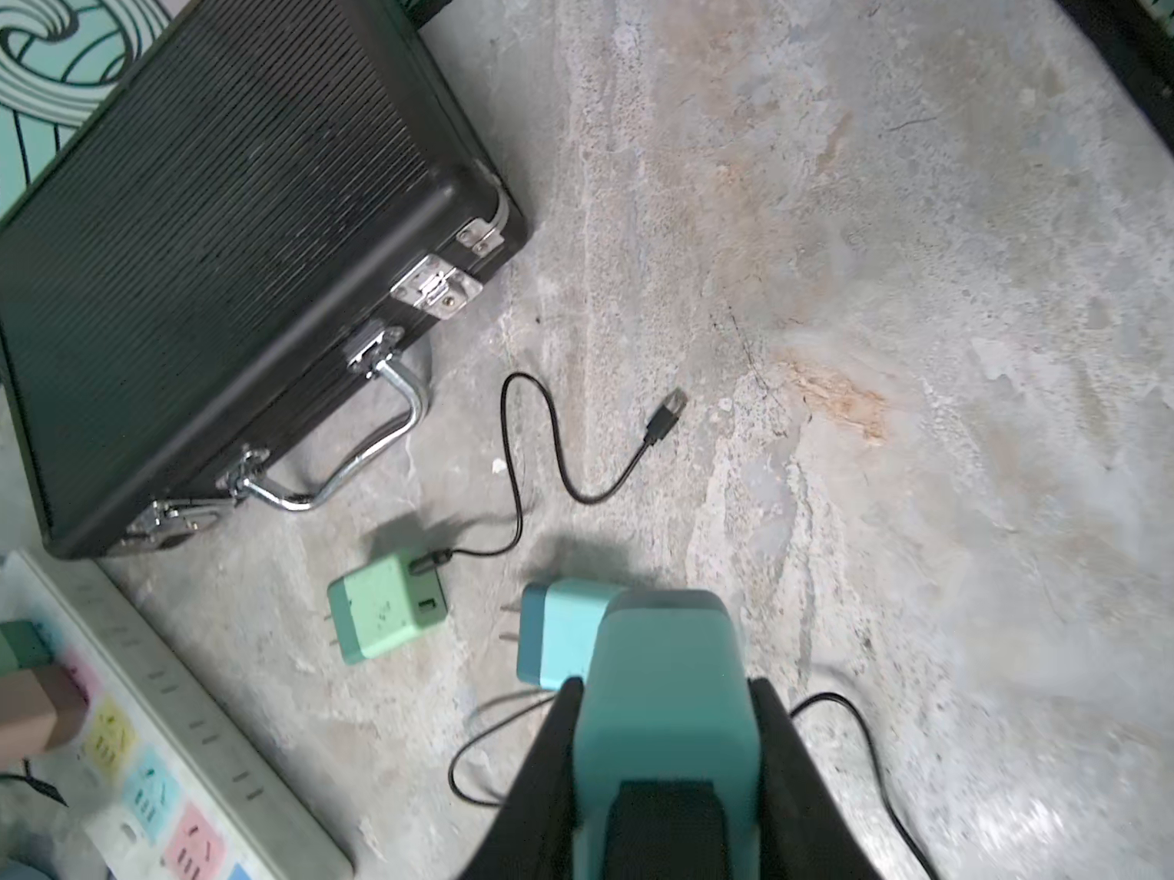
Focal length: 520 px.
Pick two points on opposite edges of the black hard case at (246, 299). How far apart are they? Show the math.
Physical size ~ 20.8 cm
Endpoints: (91, 118), (338, 407)
Size in pixels = sqrt((338 - 91)**2 + (407 - 118)**2) = 380 px
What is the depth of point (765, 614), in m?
0.23
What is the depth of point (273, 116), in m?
0.25
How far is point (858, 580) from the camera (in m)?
0.22
